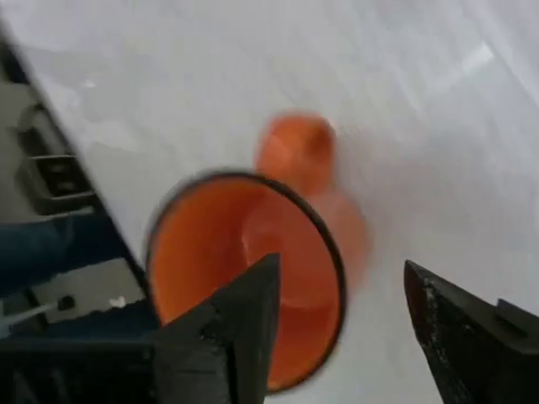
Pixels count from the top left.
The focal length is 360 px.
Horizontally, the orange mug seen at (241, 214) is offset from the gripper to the left.
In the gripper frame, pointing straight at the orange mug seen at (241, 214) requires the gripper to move down.
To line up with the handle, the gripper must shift left.
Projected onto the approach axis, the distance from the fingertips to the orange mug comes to 132 mm.
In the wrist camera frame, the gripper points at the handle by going up.
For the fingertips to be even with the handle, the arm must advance 78 mm.
